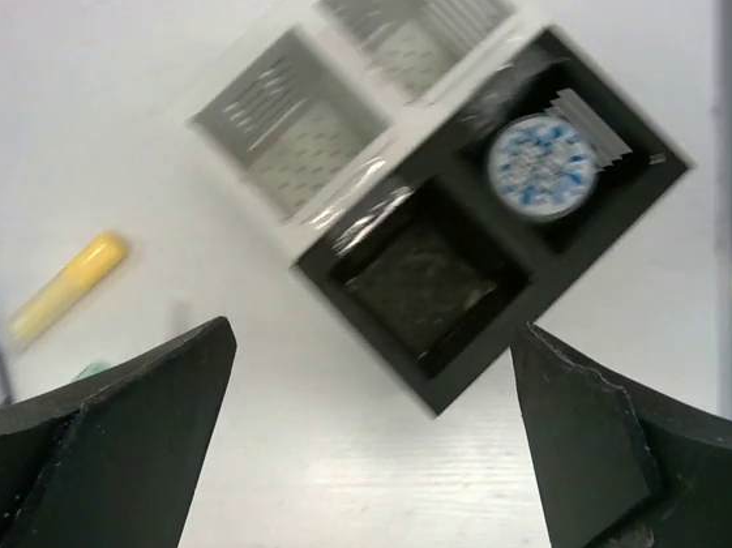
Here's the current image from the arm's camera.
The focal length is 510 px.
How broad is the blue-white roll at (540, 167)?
About 5.8 centimeters across.
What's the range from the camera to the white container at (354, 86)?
26.8 centimeters from the camera.
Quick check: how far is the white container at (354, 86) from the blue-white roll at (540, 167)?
approx 10.9 centimeters
